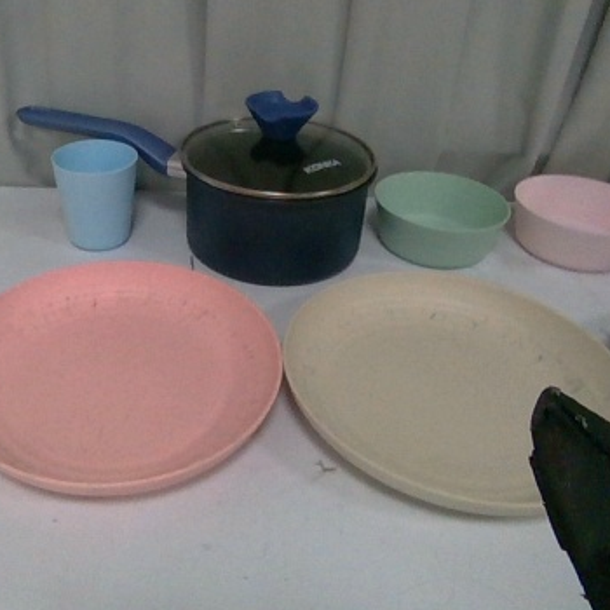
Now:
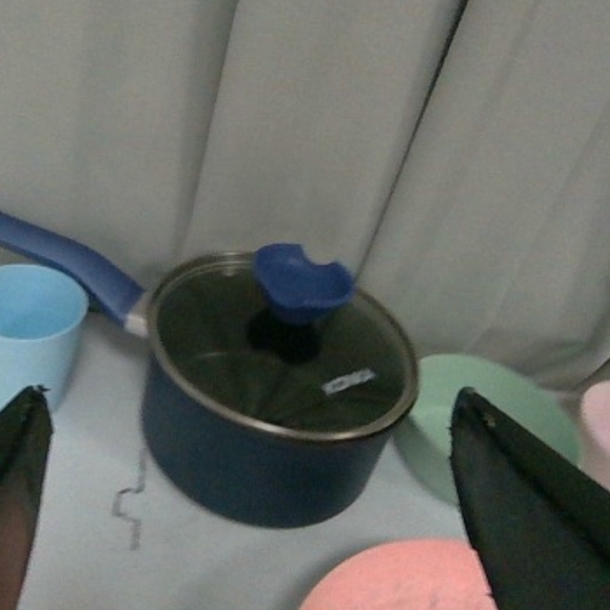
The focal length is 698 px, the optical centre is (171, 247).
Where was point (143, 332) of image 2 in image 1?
[180, 173]
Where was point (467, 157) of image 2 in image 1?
[389, 11]
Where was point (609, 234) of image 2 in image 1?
[513, 58]
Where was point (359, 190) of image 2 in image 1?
[320, 52]
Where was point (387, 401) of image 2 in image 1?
[352, 176]
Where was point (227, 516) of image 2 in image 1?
[255, 281]
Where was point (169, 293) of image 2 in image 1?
[194, 142]
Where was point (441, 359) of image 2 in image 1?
[407, 176]
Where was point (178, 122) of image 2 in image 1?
[184, 23]
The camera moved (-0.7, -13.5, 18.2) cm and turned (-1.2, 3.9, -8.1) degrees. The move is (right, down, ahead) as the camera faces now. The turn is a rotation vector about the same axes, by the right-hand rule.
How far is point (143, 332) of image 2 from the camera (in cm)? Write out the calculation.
Same point in image 1: (180, 173)
Lens distortion: small
With the camera's turn undone = (180, 173) rotated by (1.2, -3.9, 8.1) degrees = (144, 157)
Disparity in y = 157 − 332 = -175 px
Pixels from centre = 157 − 247 = -90 px
Depth = (focal length × move down − pixels from centre × move ahead) / disparity = (698 × (-13.5) − (-90) × 18.2) / (-175) = (-9423 − (-1638)) / (-175) = -7785 / (-175) = 44.5 cm
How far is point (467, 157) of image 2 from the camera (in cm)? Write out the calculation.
Same point in image 1: (389, 11)
Lens distortion: small
With the camera's turn undone = (389, 11) rotated by (1.2, -3.9, 8.1) degrees = (371, 29)
Disparity in y = 29 − 157 = -128 px
Pixels from centre = 29 − 247 = -218 px
Depth = (focal length × move down − pixels from centre × move ahead) / disparity = (698 × (-13.5) − (-218) × 18.2) / (-128) = (-9423 − (-3967.6)) / (-128) = -5455.4 / (-128) = 42.6 cm
